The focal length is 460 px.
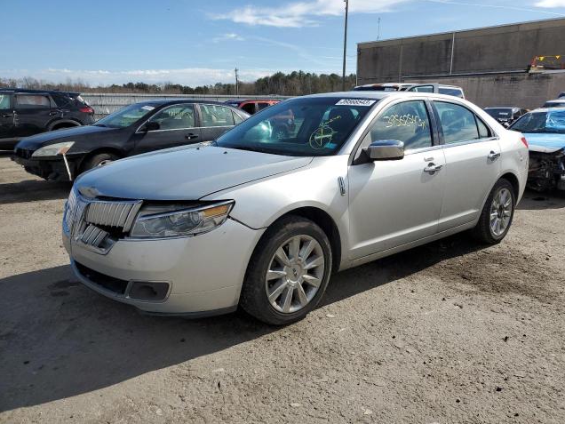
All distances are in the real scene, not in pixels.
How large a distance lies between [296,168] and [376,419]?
1.70 metres

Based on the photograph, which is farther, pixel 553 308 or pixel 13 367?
pixel 553 308

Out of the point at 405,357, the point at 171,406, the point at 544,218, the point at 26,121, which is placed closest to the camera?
the point at 171,406

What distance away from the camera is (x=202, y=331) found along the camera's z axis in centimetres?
326

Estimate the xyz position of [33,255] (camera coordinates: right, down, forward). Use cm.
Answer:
(-256, 45, 473)

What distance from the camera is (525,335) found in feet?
10.6

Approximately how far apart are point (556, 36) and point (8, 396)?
204 feet

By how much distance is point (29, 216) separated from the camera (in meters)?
6.30

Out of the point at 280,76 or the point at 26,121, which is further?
the point at 280,76

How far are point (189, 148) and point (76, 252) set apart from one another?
1457mm

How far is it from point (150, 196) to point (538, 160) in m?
6.90

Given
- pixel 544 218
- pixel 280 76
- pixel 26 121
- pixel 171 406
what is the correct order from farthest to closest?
pixel 280 76 > pixel 26 121 > pixel 544 218 > pixel 171 406

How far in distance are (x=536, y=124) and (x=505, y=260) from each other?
5492mm

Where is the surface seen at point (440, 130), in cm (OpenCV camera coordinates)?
(148, -77, 431)

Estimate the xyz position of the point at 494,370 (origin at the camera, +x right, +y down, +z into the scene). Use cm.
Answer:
(130, 97, 282)

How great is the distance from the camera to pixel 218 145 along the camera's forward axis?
4196mm

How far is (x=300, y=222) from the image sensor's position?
3.19 m

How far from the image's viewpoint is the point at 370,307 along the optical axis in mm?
3656

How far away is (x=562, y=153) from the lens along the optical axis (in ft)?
24.2

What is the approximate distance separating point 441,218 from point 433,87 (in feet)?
36.2

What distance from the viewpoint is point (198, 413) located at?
2.42 m

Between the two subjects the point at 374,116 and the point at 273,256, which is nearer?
the point at 273,256

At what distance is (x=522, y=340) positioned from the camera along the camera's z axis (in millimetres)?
3177
